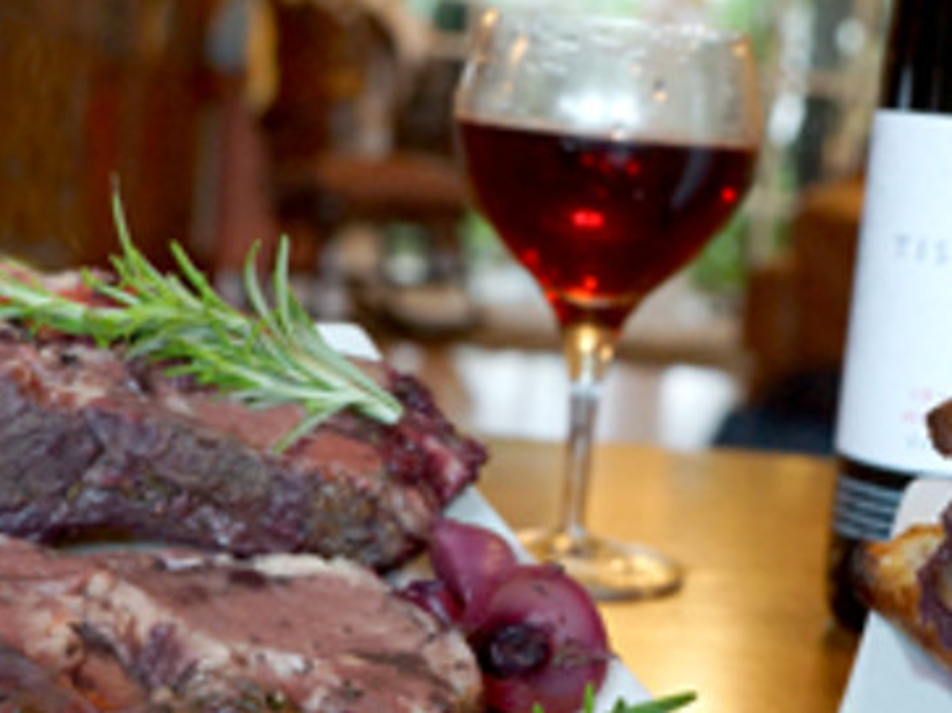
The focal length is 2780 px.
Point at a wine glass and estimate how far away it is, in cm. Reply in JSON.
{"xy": [604, 205], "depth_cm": 82.3}
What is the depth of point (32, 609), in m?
0.591
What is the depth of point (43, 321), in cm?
70.8
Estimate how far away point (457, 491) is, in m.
0.766
